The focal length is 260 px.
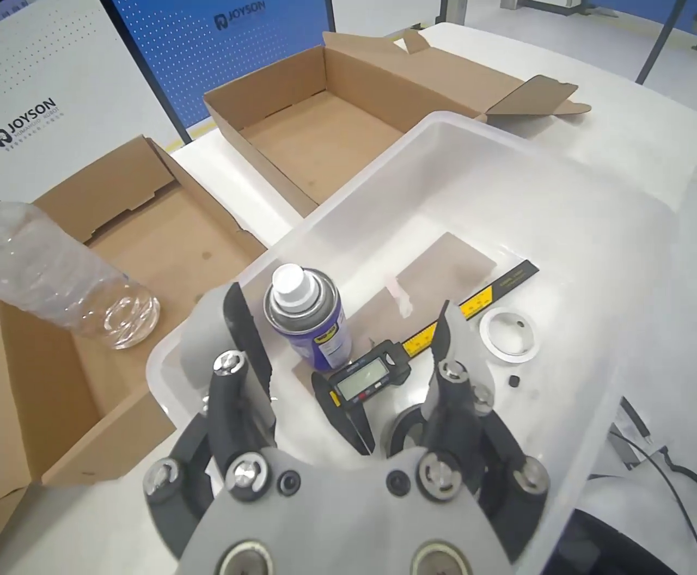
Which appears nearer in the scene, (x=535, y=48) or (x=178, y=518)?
(x=178, y=518)

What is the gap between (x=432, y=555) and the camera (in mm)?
47

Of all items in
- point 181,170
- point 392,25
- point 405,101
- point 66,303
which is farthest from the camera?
point 392,25

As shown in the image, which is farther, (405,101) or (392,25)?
(392,25)

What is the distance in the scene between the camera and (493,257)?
26.3 cm

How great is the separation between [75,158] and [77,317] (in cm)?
225.9

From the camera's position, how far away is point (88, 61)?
4.303 feet

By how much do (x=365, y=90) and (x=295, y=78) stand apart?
0.411ft

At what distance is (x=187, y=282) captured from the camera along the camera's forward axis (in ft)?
0.928

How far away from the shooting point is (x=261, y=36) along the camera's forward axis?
179.7 cm

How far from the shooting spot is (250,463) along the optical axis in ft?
0.201

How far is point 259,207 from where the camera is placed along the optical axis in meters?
0.330

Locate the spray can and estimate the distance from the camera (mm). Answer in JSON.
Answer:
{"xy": [310, 321], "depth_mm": 146}

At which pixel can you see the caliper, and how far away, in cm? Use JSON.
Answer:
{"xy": [403, 348], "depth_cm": 20.0}

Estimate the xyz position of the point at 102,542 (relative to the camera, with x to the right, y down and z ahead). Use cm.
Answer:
(-19.0, 19.1, 17.7)

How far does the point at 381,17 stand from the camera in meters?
2.199

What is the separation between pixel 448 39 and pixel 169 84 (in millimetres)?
2007

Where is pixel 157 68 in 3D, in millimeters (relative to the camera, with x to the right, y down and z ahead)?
(-1207, -1493, 1552)

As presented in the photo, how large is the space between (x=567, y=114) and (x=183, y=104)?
2344mm
